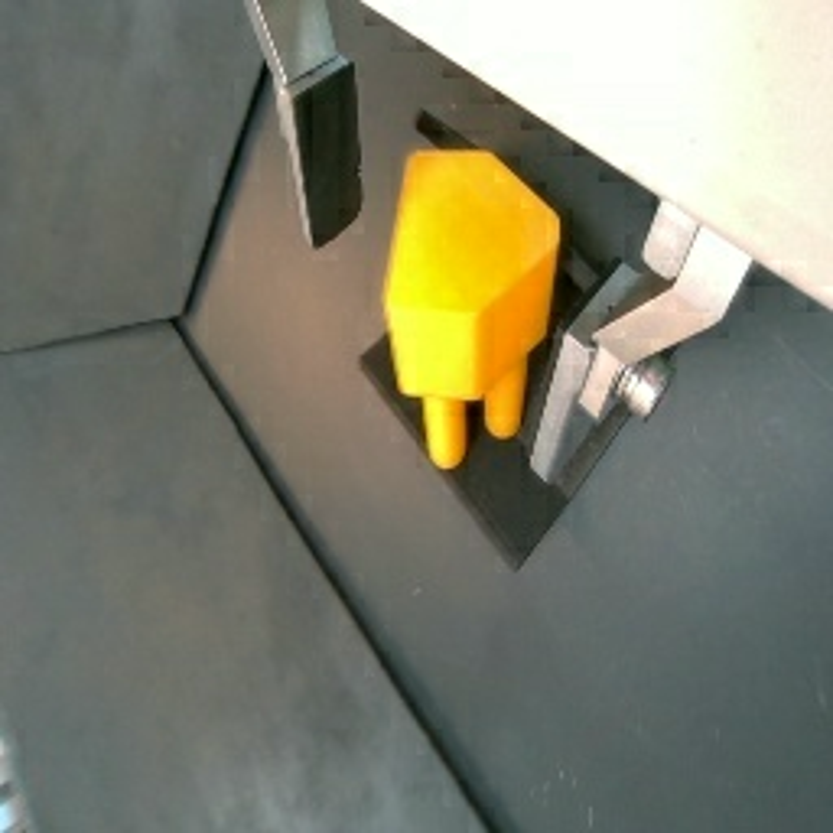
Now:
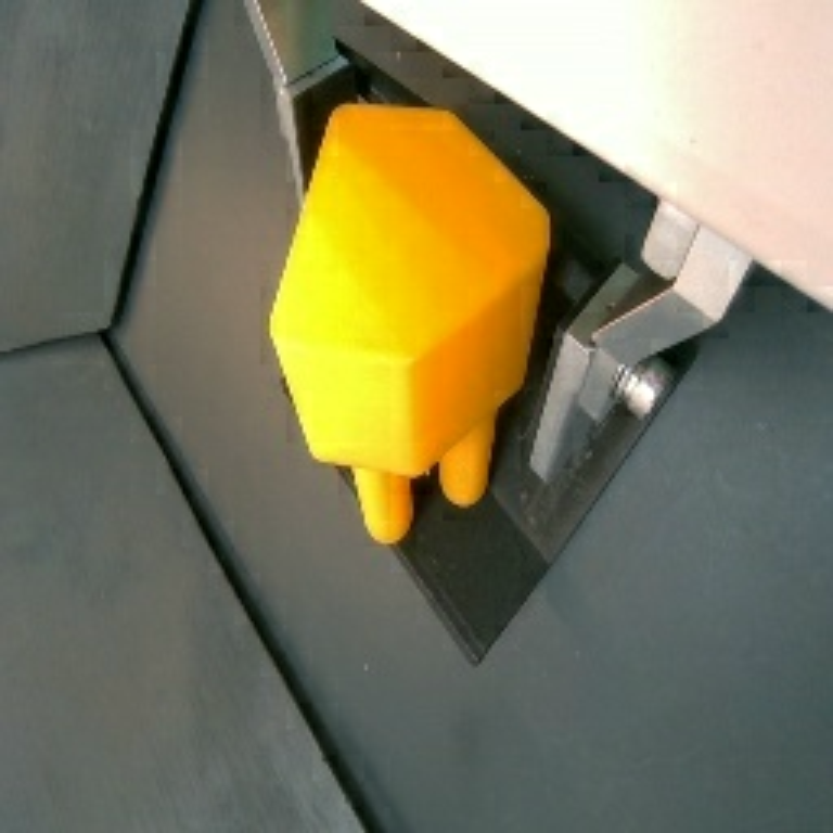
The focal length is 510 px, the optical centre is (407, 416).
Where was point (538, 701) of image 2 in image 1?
[558, 604]
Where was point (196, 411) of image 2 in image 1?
[264, 386]
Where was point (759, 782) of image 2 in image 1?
[722, 647]
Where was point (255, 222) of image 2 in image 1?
hidden
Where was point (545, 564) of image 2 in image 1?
[565, 499]
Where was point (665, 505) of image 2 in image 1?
[656, 449]
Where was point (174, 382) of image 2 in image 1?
[242, 362]
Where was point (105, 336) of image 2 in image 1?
[176, 323]
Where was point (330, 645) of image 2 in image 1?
[384, 576]
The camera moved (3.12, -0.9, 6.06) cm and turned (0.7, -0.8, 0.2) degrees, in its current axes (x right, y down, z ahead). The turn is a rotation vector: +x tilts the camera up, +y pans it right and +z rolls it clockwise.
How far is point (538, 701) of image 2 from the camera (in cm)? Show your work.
Match in image 1: (558, 604)
Lens distortion: small, but non-square pixels can throw off triangulation
Depth ≈ 20.8 cm
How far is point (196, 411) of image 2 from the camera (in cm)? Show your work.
Match in image 1: (264, 386)
Lens distortion: small
Corrected for the turn = (264, 386) rotated by (-0.7, 0.8, -0.2) degrees = (272, 393)
Parallax in x = 272 - 196 = 76 px
Pixels from centre = 272 - 407 = -135 px
Depth = (focal length · move right - pixels from centre · move ahead) / parallax = (510 · 3.12 - (-135) · 6.06) / 76 = (1591.2 - (-818.1)) / 76 = 2409.3 / 76 = 31.7 cm
